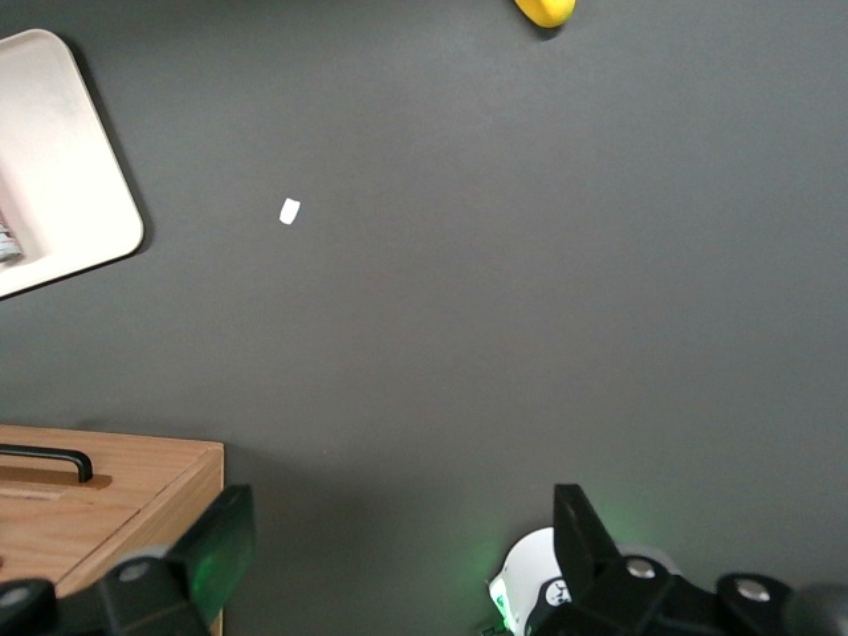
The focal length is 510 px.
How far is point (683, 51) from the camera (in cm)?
60.0
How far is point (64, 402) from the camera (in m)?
0.665
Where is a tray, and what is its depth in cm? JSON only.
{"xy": [69, 208], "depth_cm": 62.5}
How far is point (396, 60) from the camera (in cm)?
60.0
